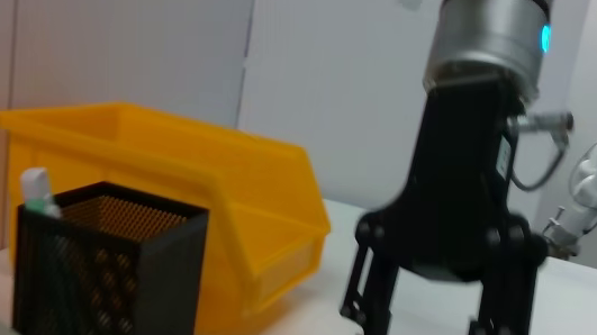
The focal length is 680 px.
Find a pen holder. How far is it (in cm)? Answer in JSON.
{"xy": [109, 272], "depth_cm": 33.2}
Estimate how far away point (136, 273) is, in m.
0.328
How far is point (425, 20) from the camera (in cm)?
81.7
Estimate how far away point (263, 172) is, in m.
0.559
